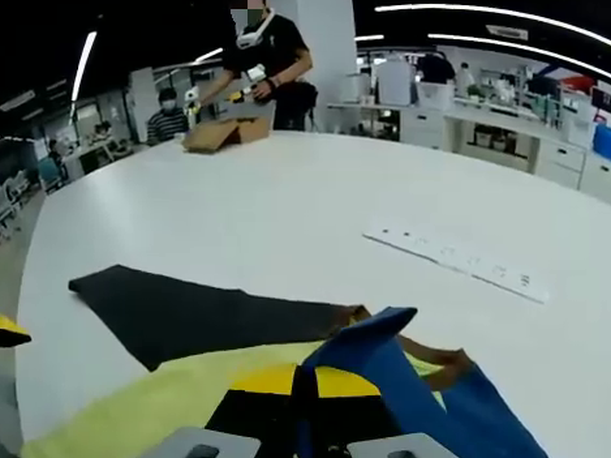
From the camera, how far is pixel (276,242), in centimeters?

The z-distance from the camera to pixel (276,242) is 43.7 centimeters.

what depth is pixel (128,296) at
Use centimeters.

Measured from the camera, pixel (128,296) is 33.6 centimeters away.

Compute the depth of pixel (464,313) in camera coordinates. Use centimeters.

Measured from the camera, pixel (464,313) is 27.0 centimeters away.

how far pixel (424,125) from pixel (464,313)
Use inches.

Pixel (424,125) and pixel (464,313) are 85.2 inches apart.

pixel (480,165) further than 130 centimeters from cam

No

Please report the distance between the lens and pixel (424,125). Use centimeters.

Seen from the camera, pixel (424,125) lies at a depth of 203.8 centimeters.

